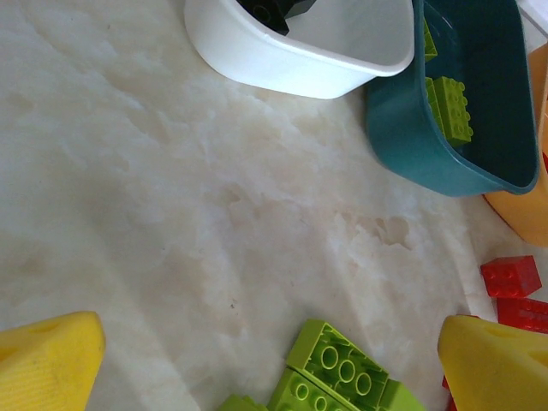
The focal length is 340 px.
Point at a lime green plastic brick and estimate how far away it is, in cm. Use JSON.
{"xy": [322, 354], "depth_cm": 20.0}
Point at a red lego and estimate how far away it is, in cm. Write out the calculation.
Location: (510, 277)
Edge pixels: (505, 258), (517, 297)
Size in the image = √((517 - 505)² + (297 - 258)²) = 41 px
Actual size ≈ 3.7 cm
Distance = focal length · actual size / size in the image = 340 · 3.7 / 41 = 30.7 cm
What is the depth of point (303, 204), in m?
0.24
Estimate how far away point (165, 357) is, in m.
0.18
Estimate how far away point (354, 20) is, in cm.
28.3
